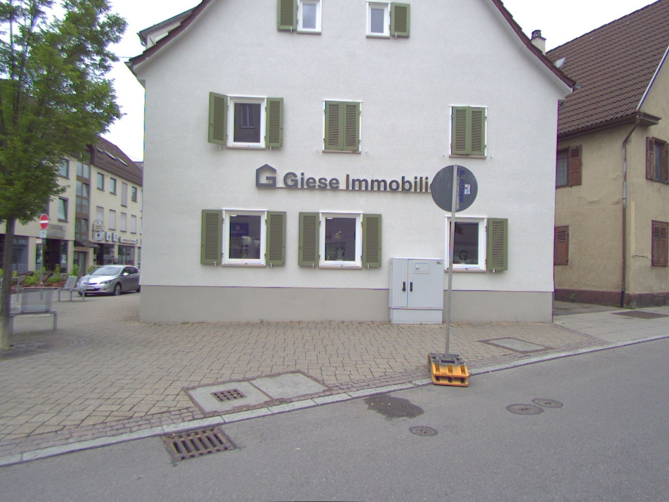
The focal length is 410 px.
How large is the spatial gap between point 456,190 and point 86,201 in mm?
36385

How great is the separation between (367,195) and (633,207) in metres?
9.92

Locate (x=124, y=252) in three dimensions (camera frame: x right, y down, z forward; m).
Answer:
(-21.01, 0.19, 40.34)

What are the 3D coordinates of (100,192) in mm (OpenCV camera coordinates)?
(-20654, -4961, 35551)

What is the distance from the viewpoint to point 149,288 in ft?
29.5

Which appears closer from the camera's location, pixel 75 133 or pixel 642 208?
pixel 75 133

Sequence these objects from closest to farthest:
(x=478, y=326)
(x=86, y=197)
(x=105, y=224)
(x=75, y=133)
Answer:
(x=75, y=133) → (x=478, y=326) → (x=86, y=197) → (x=105, y=224)

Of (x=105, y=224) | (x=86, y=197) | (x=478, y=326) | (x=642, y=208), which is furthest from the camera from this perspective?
(x=105, y=224)

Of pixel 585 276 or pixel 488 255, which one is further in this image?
pixel 585 276

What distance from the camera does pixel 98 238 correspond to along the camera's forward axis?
1392 inches

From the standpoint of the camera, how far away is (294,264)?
9337 mm

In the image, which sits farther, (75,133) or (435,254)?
(435,254)

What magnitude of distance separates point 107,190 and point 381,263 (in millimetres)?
35207

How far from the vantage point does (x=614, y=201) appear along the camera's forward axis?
13824 mm

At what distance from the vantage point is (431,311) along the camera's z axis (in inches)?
363

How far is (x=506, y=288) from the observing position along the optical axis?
9850 millimetres

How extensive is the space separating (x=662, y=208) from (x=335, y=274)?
498 inches

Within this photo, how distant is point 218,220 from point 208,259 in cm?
84

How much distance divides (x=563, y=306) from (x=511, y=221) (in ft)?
14.7

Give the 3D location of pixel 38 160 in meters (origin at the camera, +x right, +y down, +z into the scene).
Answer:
(-4.89, -1.43, 6.62)

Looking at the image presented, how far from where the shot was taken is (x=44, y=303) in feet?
25.5

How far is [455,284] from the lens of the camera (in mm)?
9712

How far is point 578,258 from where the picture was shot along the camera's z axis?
1471 centimetres
